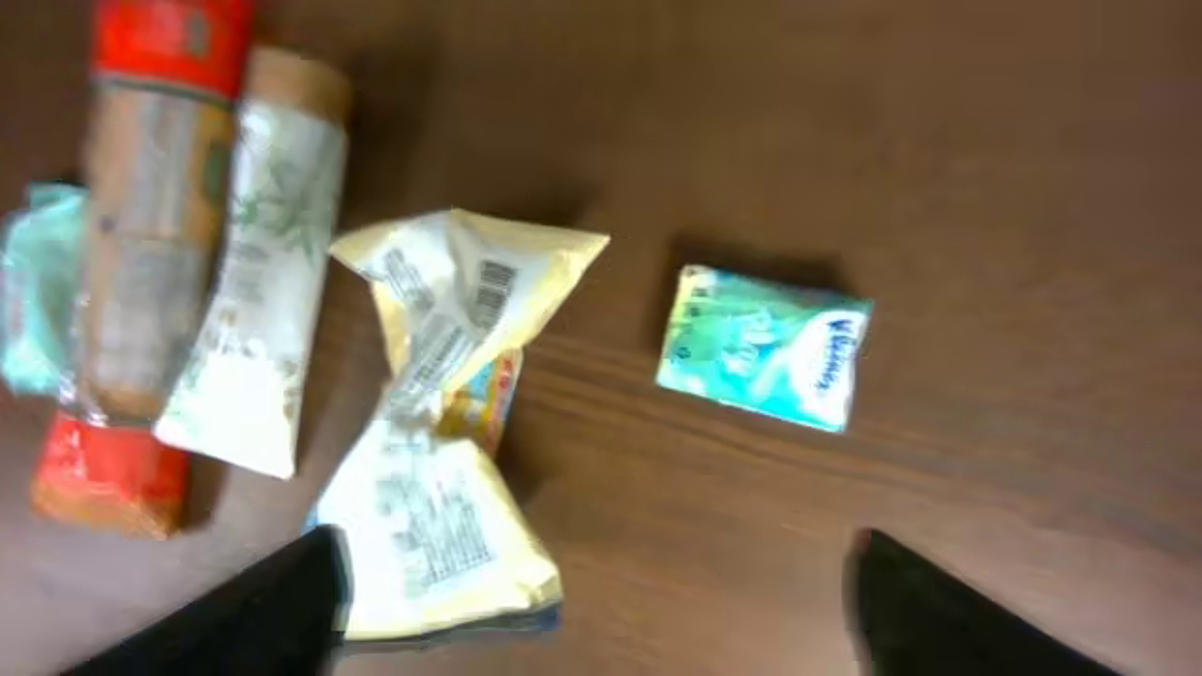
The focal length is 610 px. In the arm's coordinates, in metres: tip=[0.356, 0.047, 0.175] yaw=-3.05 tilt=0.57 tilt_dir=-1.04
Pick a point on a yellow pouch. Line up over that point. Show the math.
Yellow pouch: at (442, 451)
Going straight down, the gripper lands at: (704, 446)
Offset right in the picture: about -0.089 m
Offset up in the picture: about 0.002 m
Picture right, in the arm's axes = (cos(yaw), sin(yaw)) = (cos(-3.05), sin(-3.05)) = (-0.996, -0.091)
Picture up, in the arm's axes = (-sin(yaw), cos(yaw)) = (0.091, -0.996)
Move = offset right * picture right + offset up * picture up = -0.089 * (-0.996, -0.091) + 0.002 * (0.091, -0.996) = (0.089, 0.006) m
Goal = tip + move = (0.356, 0.047) + (0.089, 0.006) = (0.445, 0.053) m
Distance to move = sqrt(0.089^2 + 0.006^2) = 0.089 m
Lined up before the move (within 0.02 m)? 0.089 >= 0.02, so no
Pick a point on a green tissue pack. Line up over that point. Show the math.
Green tissue pack: at (765, 346)
Going straight down, the gripper lands at: (704, 446)
Offset right in the picture: about 0.026 m
Offset up in the picture: about 0.043 m
Picture right, in the arm's axes = (cos(yaw), sin(yaw)) = (cos(-3.05), sin(-3.05)) = (-0.996, -0.091)
Picture up, in the arm's axes = (-sin(yaw), cos(yaw)) = (0.091, -0.996)
Move = offset right * picture right + offset up * picture up = 0.026 * (-0.996, -0.091) + 0.043 * (0.091, -0.996) = (-0.022, -0.045) m
Goal = tip + move = (0.356, 0.047) + (-0.022, -0.045) = (0.334, 0.002) m
Distance to move = sqrt((-0.022)^2 + (-0.045)^2) = 0.050 m
Lined up before the move (within 0.02 m)? 0.050 >= 0.02, so no
